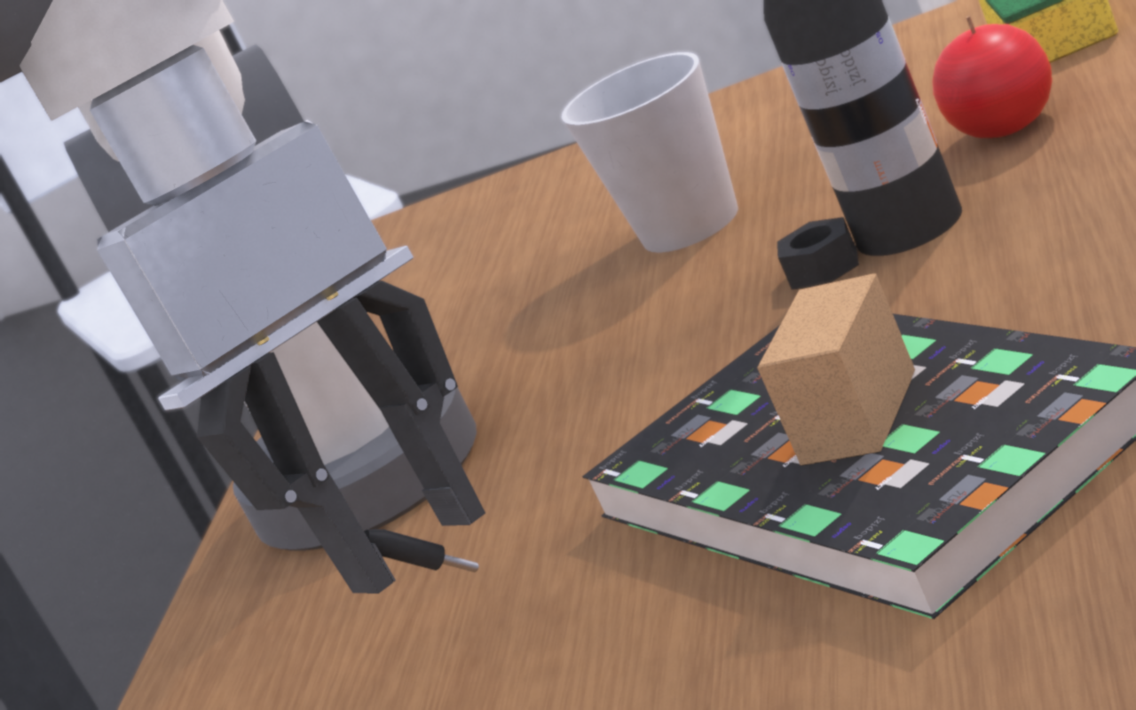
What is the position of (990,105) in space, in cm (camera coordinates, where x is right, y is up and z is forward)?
(23.3, 13.8, 117.6)

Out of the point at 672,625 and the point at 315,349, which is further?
the point at 315,349

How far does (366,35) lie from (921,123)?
3311 mm

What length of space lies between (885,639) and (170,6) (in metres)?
0.357

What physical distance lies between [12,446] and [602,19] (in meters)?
1.411

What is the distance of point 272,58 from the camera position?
14.493ft

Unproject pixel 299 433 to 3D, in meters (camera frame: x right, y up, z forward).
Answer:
(-0.100, -0.029, 0.797)

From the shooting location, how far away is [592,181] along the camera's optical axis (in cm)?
144.1

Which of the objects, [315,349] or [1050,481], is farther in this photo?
[315,349]

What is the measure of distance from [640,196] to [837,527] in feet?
1.400

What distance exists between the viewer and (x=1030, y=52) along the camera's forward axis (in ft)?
3.863

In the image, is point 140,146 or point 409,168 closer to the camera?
point 140,146

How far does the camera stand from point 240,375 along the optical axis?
78.7 centimetres

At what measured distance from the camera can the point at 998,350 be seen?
3.068ft

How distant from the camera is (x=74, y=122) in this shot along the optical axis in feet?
10.010

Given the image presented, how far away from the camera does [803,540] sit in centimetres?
86.4

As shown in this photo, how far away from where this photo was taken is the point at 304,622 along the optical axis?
1.042m
